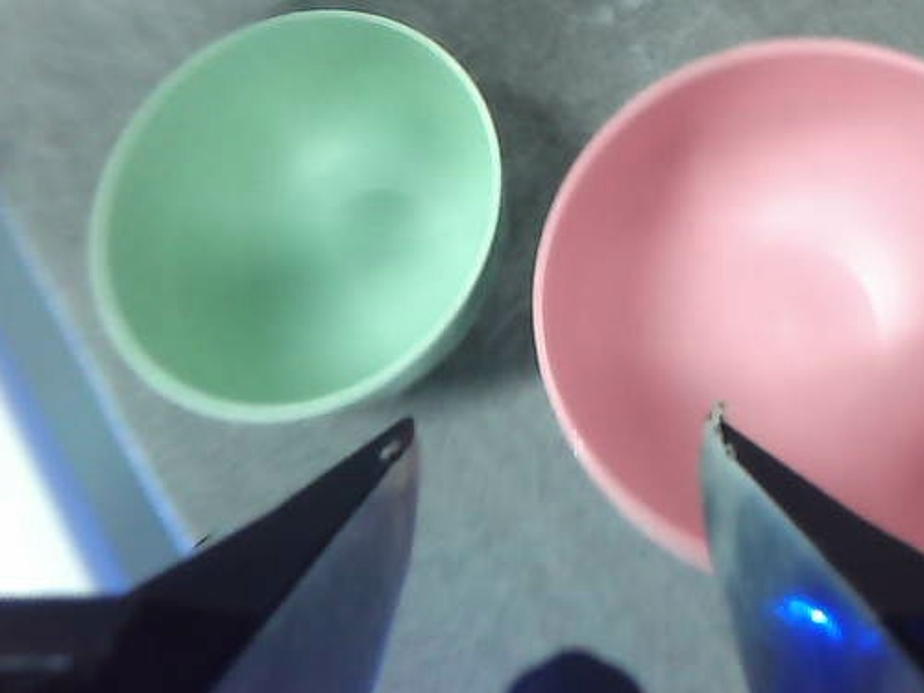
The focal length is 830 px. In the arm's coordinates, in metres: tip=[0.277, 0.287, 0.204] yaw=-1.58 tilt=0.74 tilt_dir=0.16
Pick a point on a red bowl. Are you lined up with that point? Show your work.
Red bowl: pixel (812, 235)
Spot straight below the gripper: (612, 499)
Error right in the picture ≈ 0.069 m
Error up in the picture ≈ 0.099 m
Picture right, in the arm's axes = (cos(yaw), sin(yaw)) = (cos(-1.58), sin(-1.58)) = (-0.009, -1.000)
Picture up, in the arm's axes = (-sin(yaw), cos(yaw)) = (1.000, -0.009)
Move = error right · picture right + error up · picture up = 0.069 · (-0.009, -1.000) + 0.099 · (1.000, -0.009) = (0.098, -0.070) m
Target = tip + move = (0.277, 0.287) + (0.098, -0.070) = (0.375, 0.217) m
Distance to move = √(0.098² + (-0.070)²) = 0.120 m
Lined up (within 0.02 m)? 0.120 ≥ 0.02, so no
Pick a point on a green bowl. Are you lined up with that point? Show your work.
Green bowl: pixel (298, 198)
Spot straight below the gripper: (612, 499)
Error right in the picture ≈ -0.137 m
Error up in the picture ≈ 0.131 m
Picture right, in the arm's axes = (cos(yaw), sin(yaw)) = (cos(-1.58), sin(-1.58)) = (-0.009, -1.000)
Picture up, in the arm's axes = (-sin(yaw), cos(yaw)) = (1.000, -0.009)
Move = error right · picture right + error up · picture up = -0.137 · (-0.009, -1.000) + 0.131 · (1.000, -0.009) = (0.132, 0.136) m
Target = tip + move = (0.277, 0.287) + (0.132, 0.136) = (0.409, 0.423) m
Distance to move = √(0.132² + 0.136²) = 0.190 m
Lined up (within 0.02 m)? 0.190 ≥ 0.02, so no
